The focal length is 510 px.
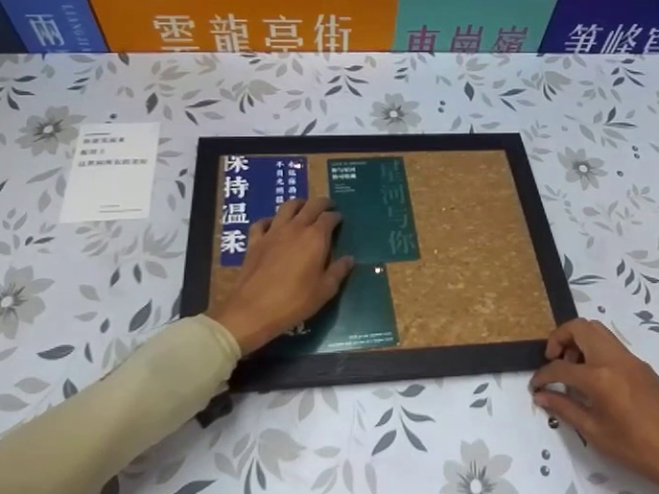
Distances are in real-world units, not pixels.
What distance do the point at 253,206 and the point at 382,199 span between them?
0.142 m

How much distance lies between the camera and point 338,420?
465 millimetres

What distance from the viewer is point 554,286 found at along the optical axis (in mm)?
515

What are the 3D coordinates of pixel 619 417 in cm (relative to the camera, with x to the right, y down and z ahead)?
(22.8, 13.4, 38.0)

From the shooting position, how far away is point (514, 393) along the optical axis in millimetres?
476

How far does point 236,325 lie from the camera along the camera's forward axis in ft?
1.324

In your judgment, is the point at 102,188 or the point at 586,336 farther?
the point at 102,188

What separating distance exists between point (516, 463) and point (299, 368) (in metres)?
0.214

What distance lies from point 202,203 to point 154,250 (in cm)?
6.8

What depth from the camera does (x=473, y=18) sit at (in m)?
0.674

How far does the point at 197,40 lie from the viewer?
27.12 inches

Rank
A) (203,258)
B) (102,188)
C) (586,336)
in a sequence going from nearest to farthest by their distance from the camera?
(586,336)
(203,258)
(102,188)

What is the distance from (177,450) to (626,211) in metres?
0.549

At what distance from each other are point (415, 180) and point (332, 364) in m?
0.234

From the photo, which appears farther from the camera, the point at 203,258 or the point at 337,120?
the point at 337,120

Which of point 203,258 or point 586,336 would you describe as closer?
point 586,336

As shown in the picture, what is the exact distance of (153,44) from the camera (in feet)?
2.263

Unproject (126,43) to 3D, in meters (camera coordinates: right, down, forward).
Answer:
(-0.264, -0.267, 0.687)

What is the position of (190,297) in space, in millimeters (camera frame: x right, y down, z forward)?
(-134, 49, 511)

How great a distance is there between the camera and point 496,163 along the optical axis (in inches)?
23.34

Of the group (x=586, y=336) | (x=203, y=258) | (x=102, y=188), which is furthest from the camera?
(x=102, y=188)

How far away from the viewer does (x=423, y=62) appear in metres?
0.699

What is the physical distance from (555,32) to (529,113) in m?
0.143
